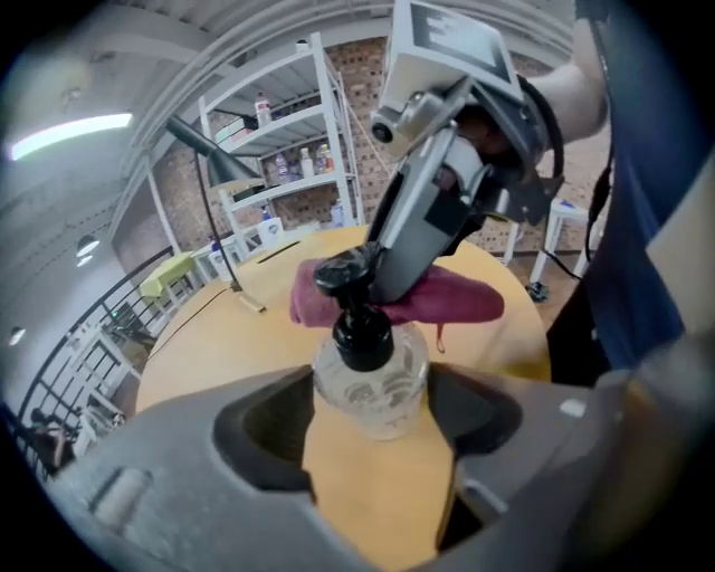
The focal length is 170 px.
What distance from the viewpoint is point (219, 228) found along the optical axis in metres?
1.70

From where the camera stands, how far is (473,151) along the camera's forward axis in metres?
0.06

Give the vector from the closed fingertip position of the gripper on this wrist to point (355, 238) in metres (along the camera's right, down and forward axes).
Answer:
(-0.039, -0.221, 0.504)

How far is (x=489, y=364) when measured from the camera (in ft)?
0.54

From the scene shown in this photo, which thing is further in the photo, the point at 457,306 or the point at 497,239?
the point at 497,239

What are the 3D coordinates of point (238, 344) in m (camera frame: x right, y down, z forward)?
(-0.227, 0.111, 0.252)

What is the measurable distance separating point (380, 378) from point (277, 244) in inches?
24.58

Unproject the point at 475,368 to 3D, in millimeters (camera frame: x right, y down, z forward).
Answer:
(133, 102, 167)

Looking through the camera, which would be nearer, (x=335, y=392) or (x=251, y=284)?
(x=335, y=392)

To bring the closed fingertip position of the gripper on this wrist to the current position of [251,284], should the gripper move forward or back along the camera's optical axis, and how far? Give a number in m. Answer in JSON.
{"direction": "forward", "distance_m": 0.190}

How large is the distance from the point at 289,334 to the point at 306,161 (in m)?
1.10

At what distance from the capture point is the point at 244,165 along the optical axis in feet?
1.07

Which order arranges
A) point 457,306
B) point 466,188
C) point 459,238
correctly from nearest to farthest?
1. point 466,188
2. point 457,306
3. point 459,238

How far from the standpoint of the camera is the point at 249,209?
158.8 cm

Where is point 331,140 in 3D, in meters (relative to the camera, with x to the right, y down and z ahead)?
(-0.183, -0.792, 0.752)

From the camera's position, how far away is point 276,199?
1521 millimetres

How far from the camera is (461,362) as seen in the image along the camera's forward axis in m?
0.18

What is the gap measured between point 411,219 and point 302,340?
24.4 cm

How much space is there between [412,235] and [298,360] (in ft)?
0.75

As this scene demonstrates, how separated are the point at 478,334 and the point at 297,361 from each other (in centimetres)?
25.8

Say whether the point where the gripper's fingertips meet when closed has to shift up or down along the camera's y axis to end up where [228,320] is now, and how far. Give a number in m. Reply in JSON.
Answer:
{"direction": "down", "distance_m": 0.030}

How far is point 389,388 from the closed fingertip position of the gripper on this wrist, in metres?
0.03

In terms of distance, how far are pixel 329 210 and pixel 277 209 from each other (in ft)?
1.89

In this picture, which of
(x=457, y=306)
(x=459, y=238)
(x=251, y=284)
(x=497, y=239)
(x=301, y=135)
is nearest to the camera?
(x=457, y=306)

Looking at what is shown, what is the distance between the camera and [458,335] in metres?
0.21

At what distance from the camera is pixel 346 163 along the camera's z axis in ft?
4.13
